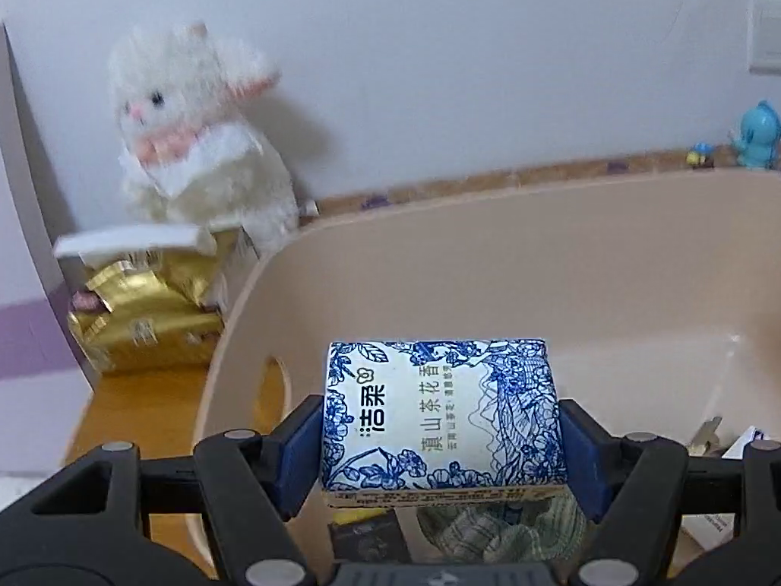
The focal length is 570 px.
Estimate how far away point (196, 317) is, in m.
0.363
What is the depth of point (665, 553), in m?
0.066
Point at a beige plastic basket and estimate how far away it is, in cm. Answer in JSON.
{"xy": [633, 219], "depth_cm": 29.6}
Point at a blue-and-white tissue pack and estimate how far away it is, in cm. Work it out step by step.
Location: (441, 413)
Edge pixels: (323, 425), (557, 421)
Span in pixels = sqrt((557 - 323)^2 + (425 - 421)^2) = 234 px
Actual span ≈ 5.9 cm
Distance = focal length * actual span / span in pixels = 570 * 5.9 / 234 = 14.4 cm
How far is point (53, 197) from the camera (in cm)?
52.8
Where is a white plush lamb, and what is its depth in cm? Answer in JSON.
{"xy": [200, 143], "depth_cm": 40.9}
